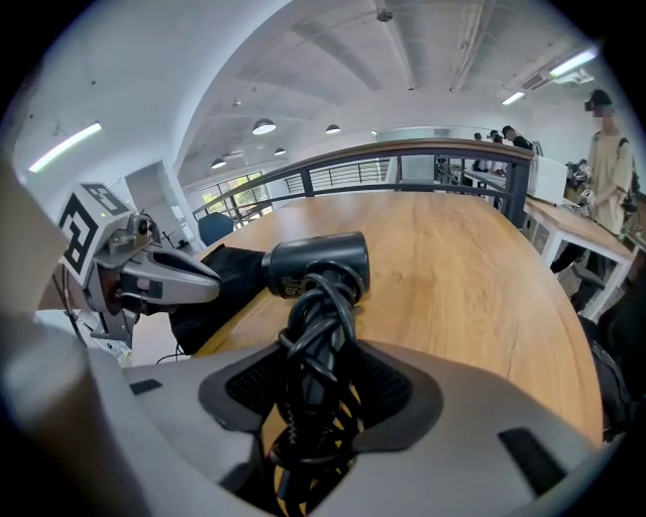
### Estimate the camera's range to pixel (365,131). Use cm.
436.2

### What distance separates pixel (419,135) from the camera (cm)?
376.8

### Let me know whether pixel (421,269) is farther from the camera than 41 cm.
No.

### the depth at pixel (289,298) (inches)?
5.8

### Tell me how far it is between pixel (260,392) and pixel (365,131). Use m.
6.695

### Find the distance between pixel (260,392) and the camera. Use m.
0.064

